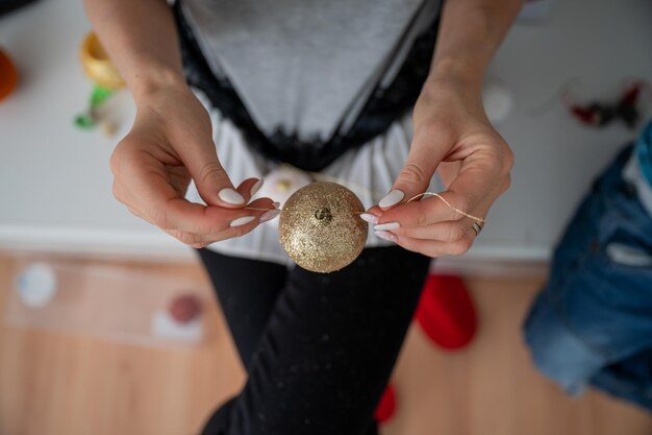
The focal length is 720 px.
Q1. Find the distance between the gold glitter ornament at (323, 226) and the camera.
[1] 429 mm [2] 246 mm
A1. 1

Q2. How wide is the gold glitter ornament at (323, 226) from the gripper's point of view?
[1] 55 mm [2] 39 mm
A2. 1

